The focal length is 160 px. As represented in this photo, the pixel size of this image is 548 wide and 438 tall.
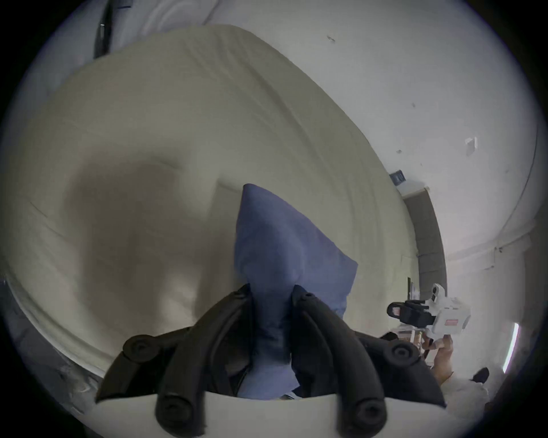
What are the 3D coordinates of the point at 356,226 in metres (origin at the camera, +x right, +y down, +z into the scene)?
(0.207, 0.018, 0.373)

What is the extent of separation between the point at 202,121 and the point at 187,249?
0.552 ft

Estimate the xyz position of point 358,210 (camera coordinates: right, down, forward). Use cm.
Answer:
(23.2, -2.4, 40.5)

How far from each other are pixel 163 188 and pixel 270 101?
0.29 metres

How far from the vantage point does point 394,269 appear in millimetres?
556

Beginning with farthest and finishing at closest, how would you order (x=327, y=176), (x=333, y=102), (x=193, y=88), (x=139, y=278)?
(x=333, y=102) > (x=327, y=176) > (x=193, y=88) > (x=139, y=278)

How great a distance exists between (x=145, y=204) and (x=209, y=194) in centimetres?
6.8

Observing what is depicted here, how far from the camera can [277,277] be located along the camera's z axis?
99 millimetres

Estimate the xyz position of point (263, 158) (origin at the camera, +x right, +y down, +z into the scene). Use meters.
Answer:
(-0.016, -0.091, 0.232)

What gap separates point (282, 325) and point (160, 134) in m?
0.22

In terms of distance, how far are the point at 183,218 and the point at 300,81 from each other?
698mm

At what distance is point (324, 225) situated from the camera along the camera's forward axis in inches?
11.17

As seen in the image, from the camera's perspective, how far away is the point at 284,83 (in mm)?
381

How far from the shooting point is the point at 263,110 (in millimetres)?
265

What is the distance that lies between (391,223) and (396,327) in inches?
21.03

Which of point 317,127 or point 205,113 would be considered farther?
point 317,127

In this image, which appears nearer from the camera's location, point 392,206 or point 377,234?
point 377,234

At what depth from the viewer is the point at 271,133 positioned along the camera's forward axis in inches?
10.22

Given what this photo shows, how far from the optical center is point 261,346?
8.2cm

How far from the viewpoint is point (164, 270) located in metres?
0.12

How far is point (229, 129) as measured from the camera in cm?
20.5

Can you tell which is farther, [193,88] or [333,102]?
[333,102]

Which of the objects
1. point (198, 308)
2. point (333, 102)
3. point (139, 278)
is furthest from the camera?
point (333, 102)
